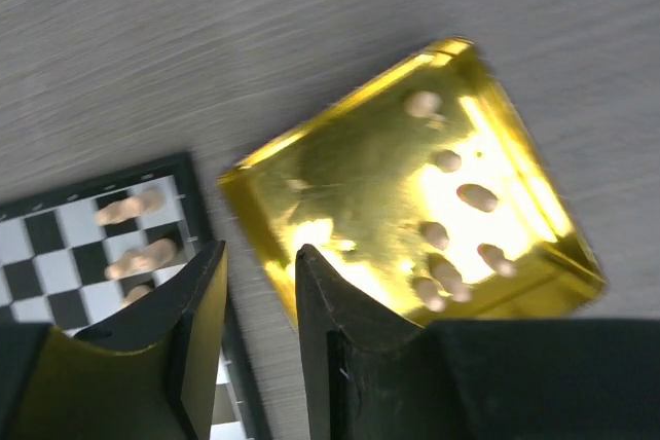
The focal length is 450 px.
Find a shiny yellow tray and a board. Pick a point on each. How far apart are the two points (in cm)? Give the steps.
Shiny yellow tray: pixel (350, 185), depth: about 30.7 cm
Board: pixel (31, 249), depth: about 34.4 cm
Difference in the image plane: about 24.5 cm
Depth difference = 34.4 - 30.7 = 3.7 cm
Straight-line distance = sqrt(difference in the image plane^2 + depth difference^2) = sqrt(24.5^2 + 3.7^2) = 24.8 cm
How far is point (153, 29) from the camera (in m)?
0.321
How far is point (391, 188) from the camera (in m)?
0.303
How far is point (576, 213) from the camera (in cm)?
28.8
